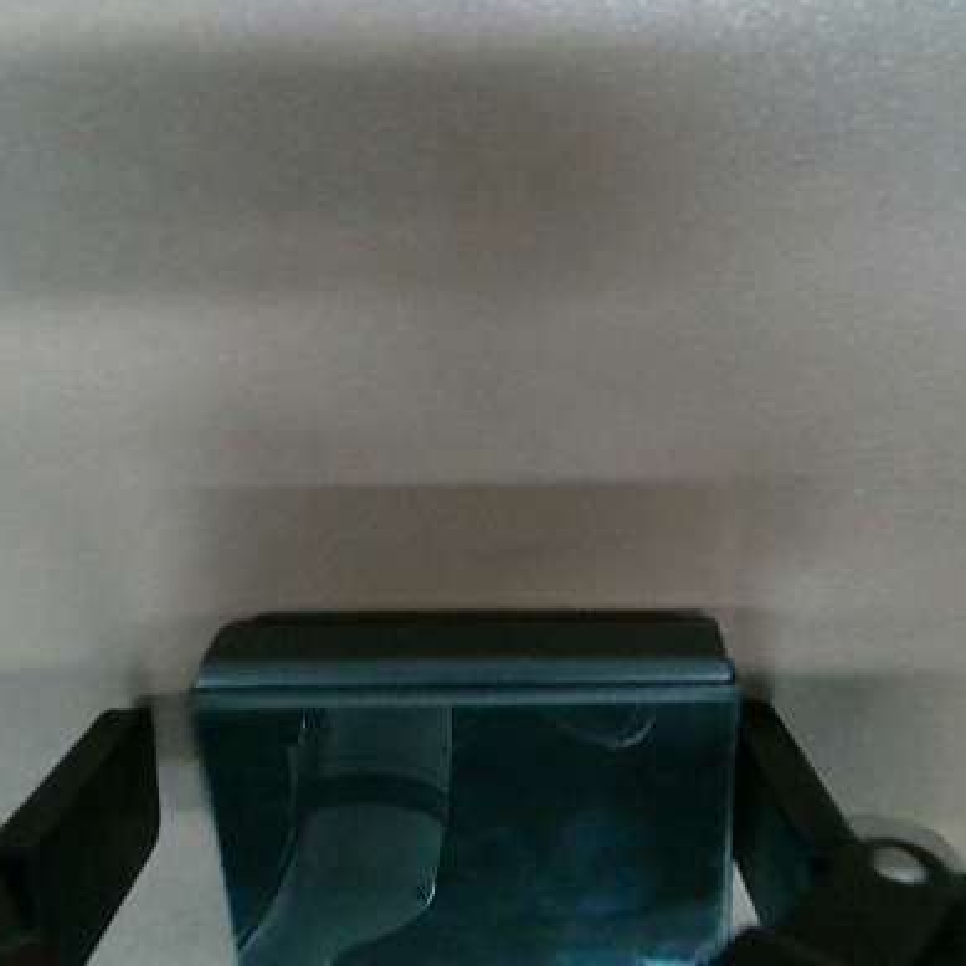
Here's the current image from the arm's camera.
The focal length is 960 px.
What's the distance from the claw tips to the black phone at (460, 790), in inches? 1.5
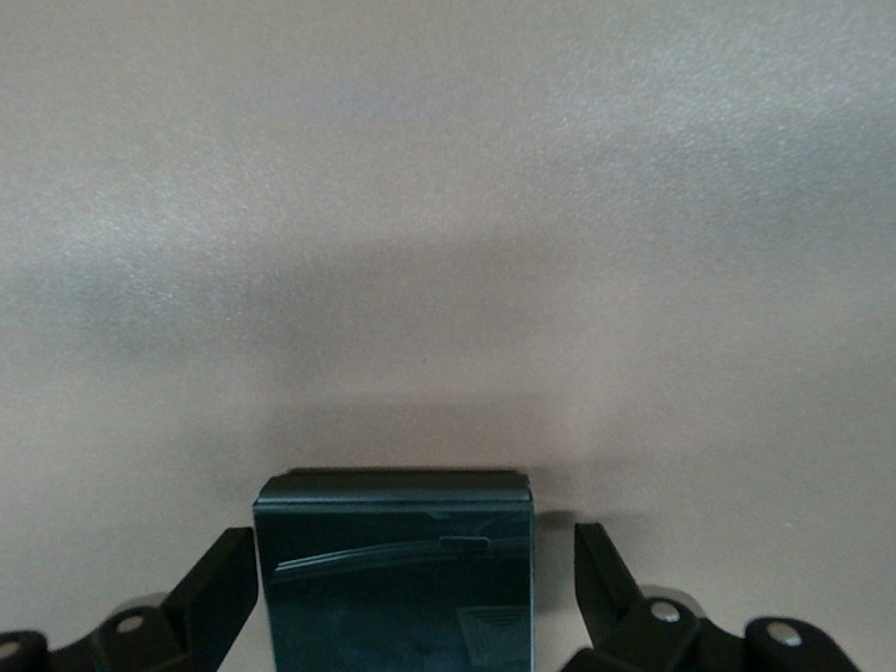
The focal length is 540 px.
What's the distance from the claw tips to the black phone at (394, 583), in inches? 1.2
